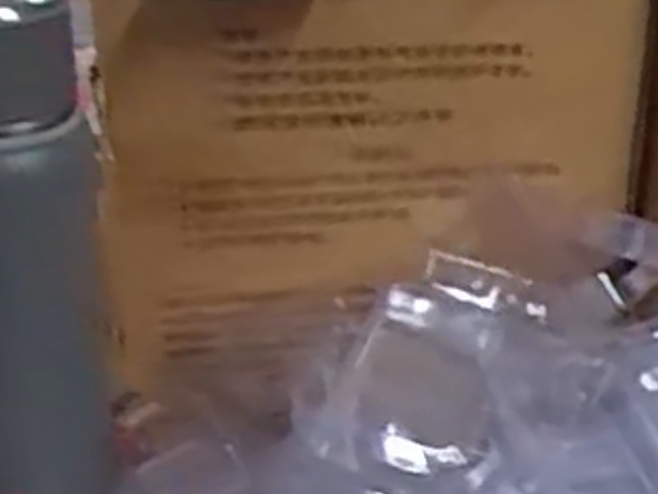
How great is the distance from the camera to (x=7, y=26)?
57.1cm

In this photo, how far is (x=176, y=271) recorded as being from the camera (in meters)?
0.740

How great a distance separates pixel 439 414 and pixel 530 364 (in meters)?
0.050

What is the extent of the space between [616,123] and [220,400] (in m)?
0.256

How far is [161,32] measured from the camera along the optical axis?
681mm

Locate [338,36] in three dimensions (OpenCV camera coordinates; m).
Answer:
(0.005, -0.106, 0.688)

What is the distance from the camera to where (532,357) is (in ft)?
2.107

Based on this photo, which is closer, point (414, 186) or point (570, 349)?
point (570, 349)

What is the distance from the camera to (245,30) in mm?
682

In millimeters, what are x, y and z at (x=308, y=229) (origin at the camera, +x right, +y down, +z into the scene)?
(-11, -10, 731)

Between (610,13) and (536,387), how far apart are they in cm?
20.0

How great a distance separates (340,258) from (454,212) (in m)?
0.069

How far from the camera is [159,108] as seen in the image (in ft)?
2.306

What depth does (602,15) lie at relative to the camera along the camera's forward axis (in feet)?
2.281

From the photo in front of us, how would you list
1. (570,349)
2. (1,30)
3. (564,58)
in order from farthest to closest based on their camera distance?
(564,58), (570,349), (1,30)

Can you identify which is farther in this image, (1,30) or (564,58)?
(564,58)

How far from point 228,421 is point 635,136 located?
264mm

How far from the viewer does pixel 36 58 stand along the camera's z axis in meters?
0.580

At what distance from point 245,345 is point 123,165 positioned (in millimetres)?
119

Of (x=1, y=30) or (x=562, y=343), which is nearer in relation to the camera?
(x=1, y=30)

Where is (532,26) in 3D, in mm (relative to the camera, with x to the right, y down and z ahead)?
(106, -115, 700)

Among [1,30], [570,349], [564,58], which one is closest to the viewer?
[1,30]

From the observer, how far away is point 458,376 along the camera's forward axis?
63.7 cm
